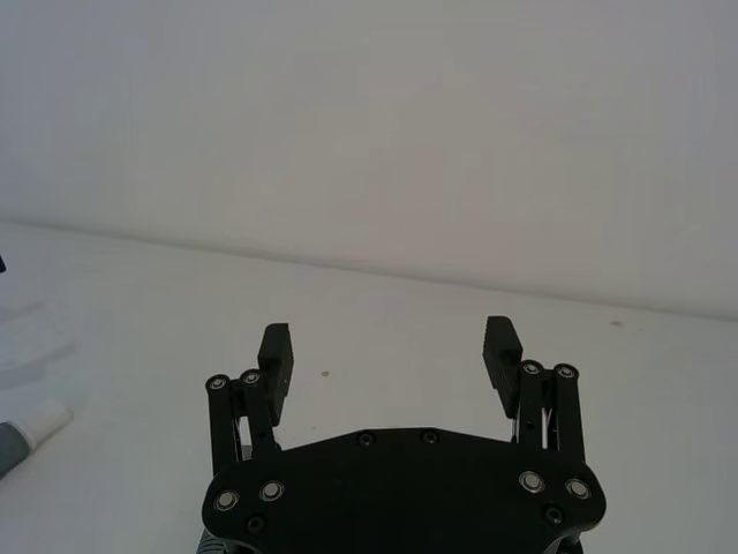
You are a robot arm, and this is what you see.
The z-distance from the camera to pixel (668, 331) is 38.6 cm.
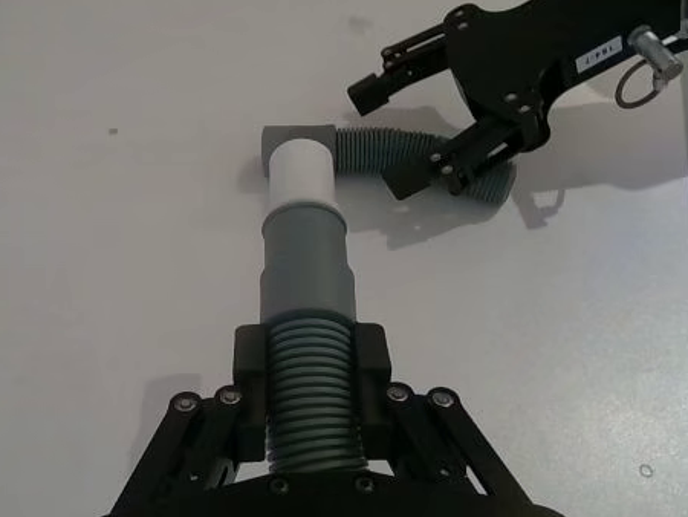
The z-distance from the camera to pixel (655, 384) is 27.4 cm.
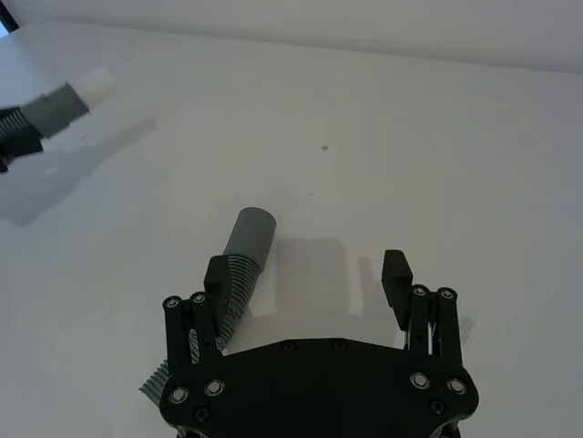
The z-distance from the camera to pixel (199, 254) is 25.1 cm.
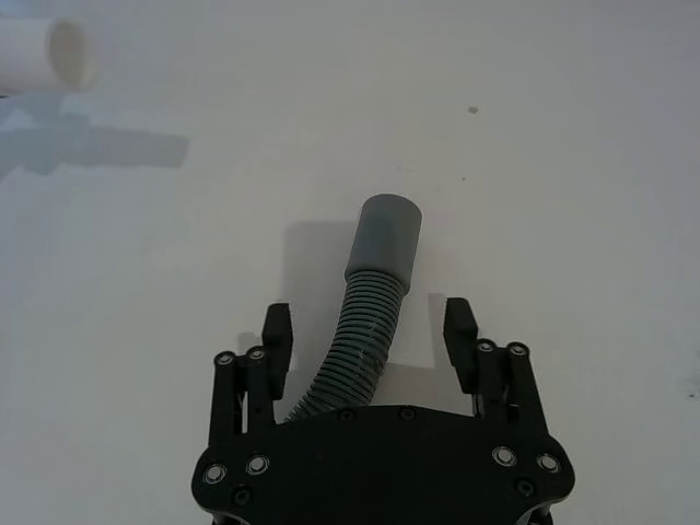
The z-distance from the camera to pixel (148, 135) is 23.5 cm.
